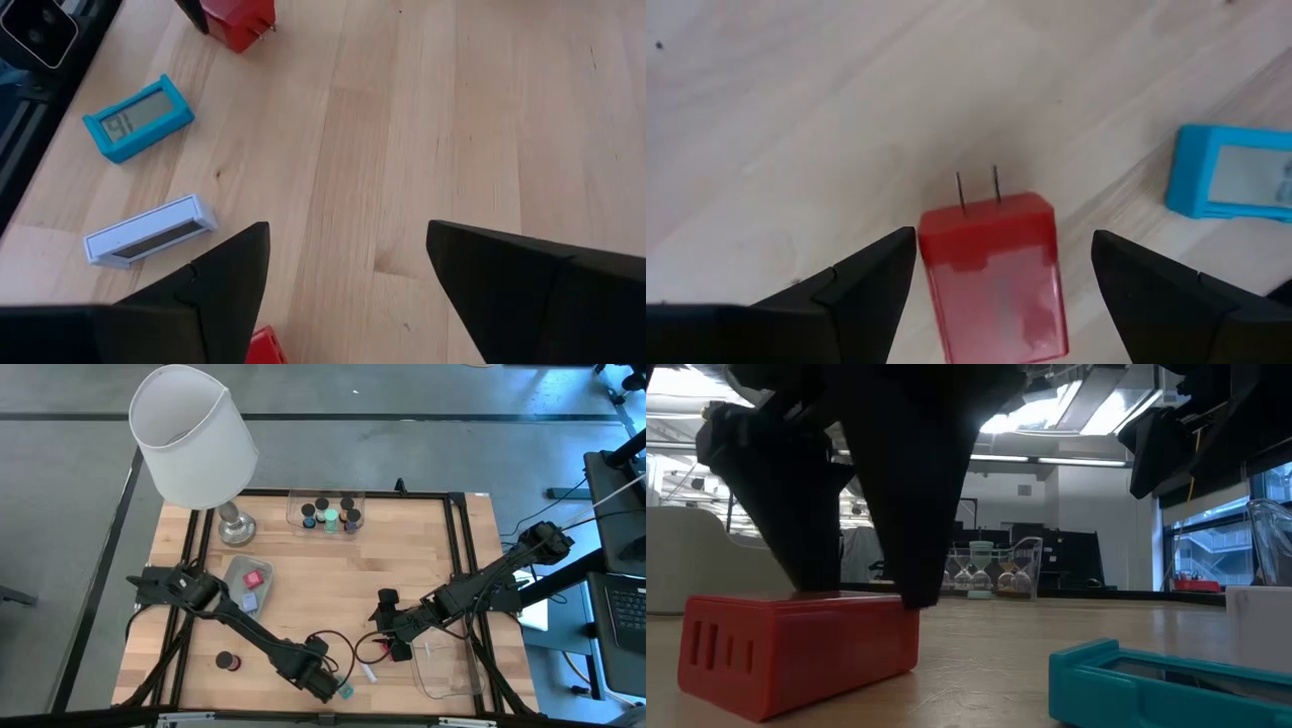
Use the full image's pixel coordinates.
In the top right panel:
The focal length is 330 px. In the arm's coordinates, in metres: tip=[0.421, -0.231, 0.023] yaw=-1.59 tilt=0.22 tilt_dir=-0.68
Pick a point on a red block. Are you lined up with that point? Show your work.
Red block: pixel (993, 278)
Spot straight below the gripper: (1001, 242)
Offset right in the image ≈ -0.004 m
Offset up in the image ≈ -0.012 m
Image right, in the arm's axes = (cos(yaw), sin(yaw)) = (cos(-1.59), sin(-1.59)) = (-0.019, -1.000)
Image up, in the arm's axes = (-sin(yaw), cos(yaw)) = (1.000, -0.019)
Move = offset right × image right + offset up × image up = -0.004 × (-0.019, -1.000) + (-0.012) × (1.000, -0.019) = (-0.012, 0.004) m
New position = tip + move = (0.421, -0.231) + (-0.012, 0.004) = (0.409, -0.227) m
Length of the move = √((-0.012)² + 0.004²) = 0.013 m
Lined up (within 0.02 m)? 0.013 < 0.02, so yes
